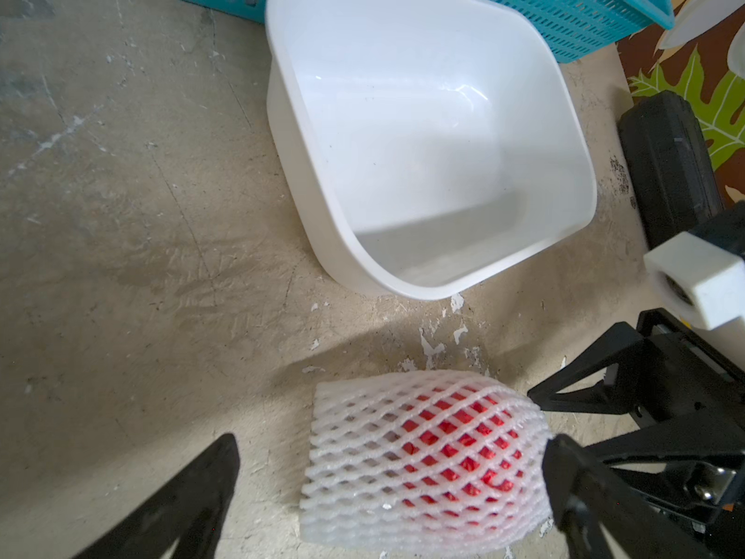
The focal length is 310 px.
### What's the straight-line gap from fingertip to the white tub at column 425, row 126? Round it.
23 centimeters.

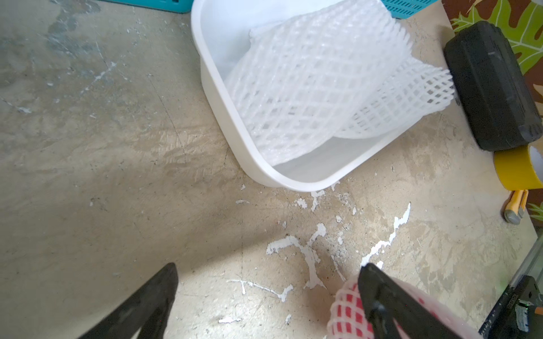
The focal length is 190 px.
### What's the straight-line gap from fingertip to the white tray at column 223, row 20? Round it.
18 centimeters.

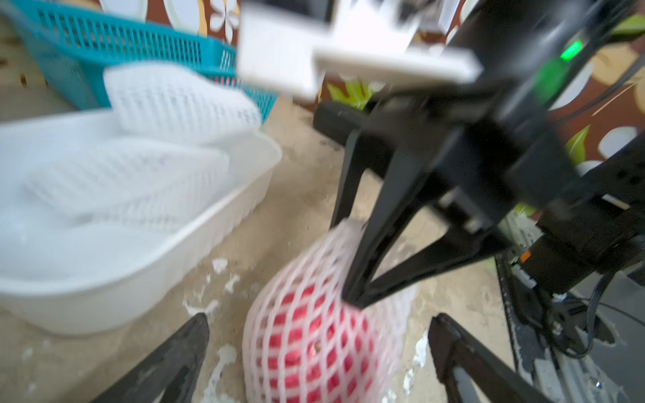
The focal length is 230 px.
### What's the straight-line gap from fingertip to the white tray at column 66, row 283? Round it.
12 centimeters.

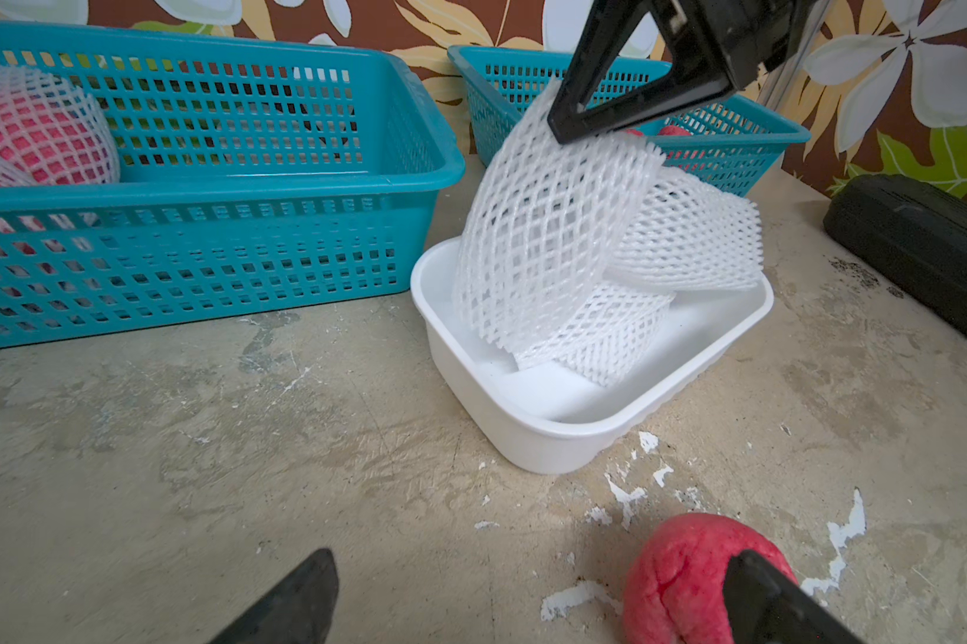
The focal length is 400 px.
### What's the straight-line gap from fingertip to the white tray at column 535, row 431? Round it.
9 centimeters.

